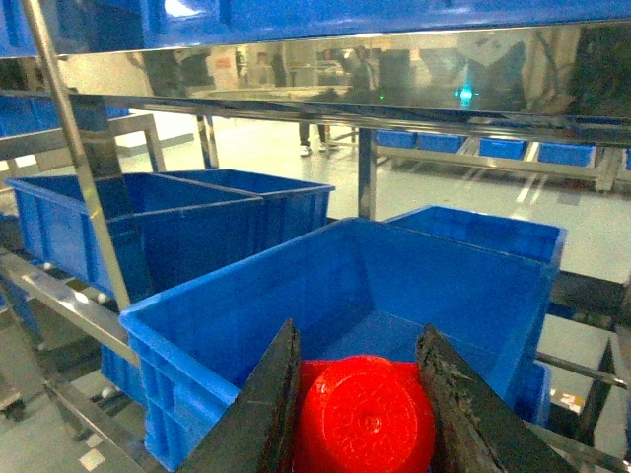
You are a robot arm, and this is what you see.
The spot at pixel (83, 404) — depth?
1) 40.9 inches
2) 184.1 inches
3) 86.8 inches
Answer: 1
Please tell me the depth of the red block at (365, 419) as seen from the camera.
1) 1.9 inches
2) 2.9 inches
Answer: 2
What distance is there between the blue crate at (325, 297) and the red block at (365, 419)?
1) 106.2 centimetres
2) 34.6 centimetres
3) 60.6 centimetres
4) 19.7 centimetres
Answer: 3
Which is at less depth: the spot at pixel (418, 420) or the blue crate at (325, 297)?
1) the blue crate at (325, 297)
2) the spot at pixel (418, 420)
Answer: 2
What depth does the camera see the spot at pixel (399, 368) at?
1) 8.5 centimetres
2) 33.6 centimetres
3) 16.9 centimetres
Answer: 1
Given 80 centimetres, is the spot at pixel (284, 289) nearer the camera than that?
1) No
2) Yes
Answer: 2
